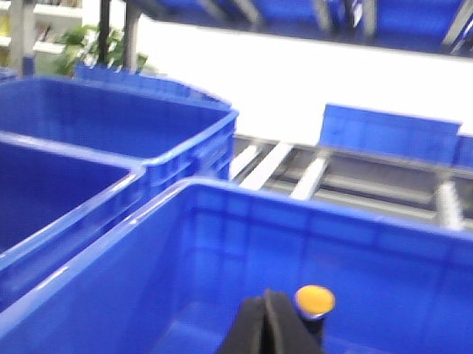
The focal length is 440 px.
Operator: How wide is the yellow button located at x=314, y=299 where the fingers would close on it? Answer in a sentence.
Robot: The real-world width of the yellow button located at x=314, y=299 is close to 3.7 centimeters.
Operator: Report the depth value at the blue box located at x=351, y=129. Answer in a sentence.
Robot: The camera's distance to the blue box located at x=351, y=129 comes out to 112.4 centimeters.
